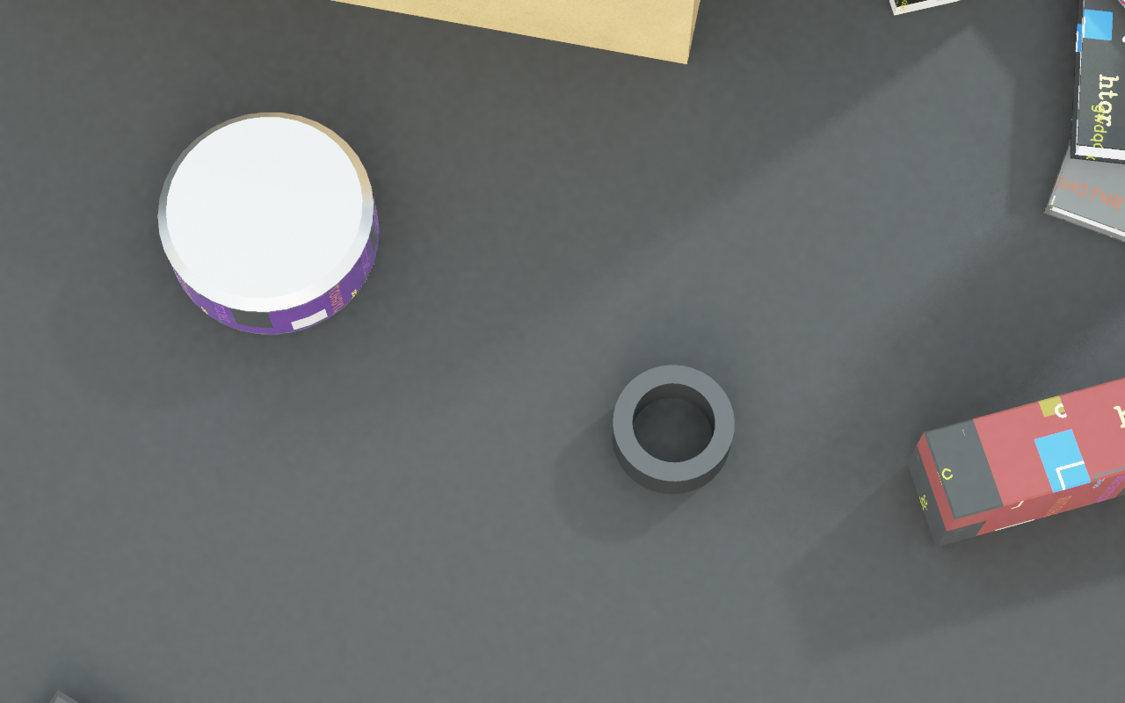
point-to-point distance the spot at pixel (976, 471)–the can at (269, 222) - 0.288 m.
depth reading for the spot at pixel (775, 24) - 0.916 m.
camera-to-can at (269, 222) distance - 0.850 m.
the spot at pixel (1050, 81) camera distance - 0.907 m.
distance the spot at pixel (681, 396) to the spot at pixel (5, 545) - 0.270 m.
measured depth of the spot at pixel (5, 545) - 0.844 m.
